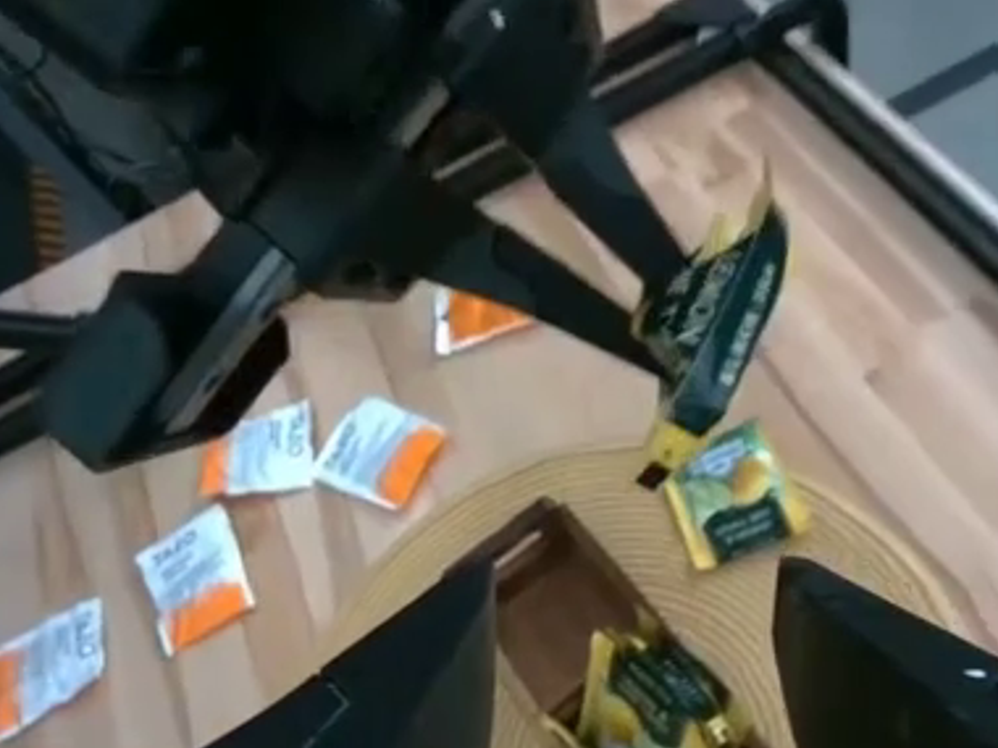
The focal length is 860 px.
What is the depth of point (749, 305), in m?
0.145
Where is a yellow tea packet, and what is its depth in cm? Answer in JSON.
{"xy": [741, 510], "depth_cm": 46.5}
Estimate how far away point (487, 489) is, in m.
0.521
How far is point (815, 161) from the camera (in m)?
0.584
